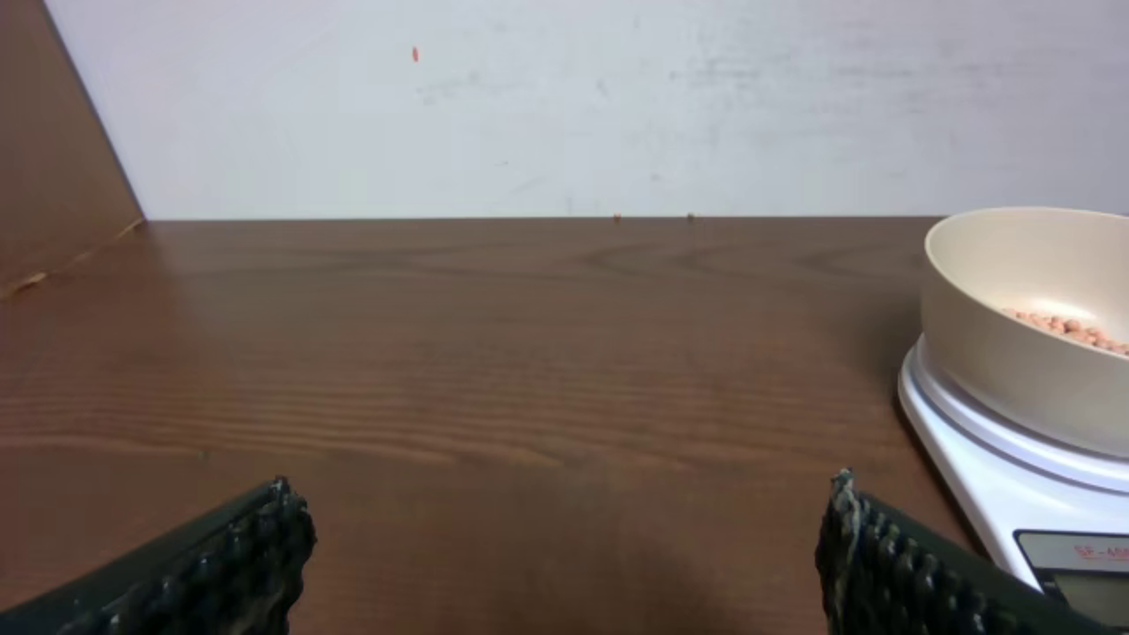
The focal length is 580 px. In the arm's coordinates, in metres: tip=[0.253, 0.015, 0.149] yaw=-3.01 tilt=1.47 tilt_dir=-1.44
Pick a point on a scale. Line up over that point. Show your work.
Scale: at (1041, 491)
Where the gripper would land: below the image
Gap right in the image ≈ 0.215 m
Gap up in the image ≈ 0.119 m
Image right, in the arm's axes = (cos(yaw), sin(yaw)) = (cos(-3.01), sin(-3.01)) = (-0.991, -0.131)
Image up, in the arm's axes = (-sin(yaw), cos(yaw)) = (0.131, -0.991)
Move = gap right * image right + gap up * image up = 0.215 * (-0.991, -0.131) + 0.119 * (0.131, -0.991) = (-0.197, -0.146) m
New position = tip + move = (0.253, 0.015) + (-0.197, -0.146) = (0.056, -0.131) m
Length of the move = sqrt((-0.197)^2 + (-0.146)^2) = 0.245 m
Already lined up (within 0.02 m)? 0.245 >= 0.02, so no
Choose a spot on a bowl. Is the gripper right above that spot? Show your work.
Bowl: at (1025, 258)
Where the gripper would land: below the image
Gap right in the image ≈ 0.274 m
Gap up in the image ≈ 0.248 m
Image right, in the arm's axes = (cos(yaw), sin(yaw)) = (cos(-3.01), sin(-3.01)) = (-0.991, -0.131)
Image up, in the arm's axes = (-sin(yaw), cos(yaw)) = (0.131, -0.991)
Move = gap right * image right + gap up * image up = 0.274 * (-0.991, -0.131) + 0.248 * (0.131, -0.991) = (-0.239, -0.282) m
New position = tip + move = (0.253, 0.015) + (-0.239, -0.282) = (0.014, -0.267) m
Length of the move = sqrt((-0.239)^2 + (-0.282)^2) = 0.370 m
Lined up (within 0.02 m)? 0.370 >= 0.02, so no
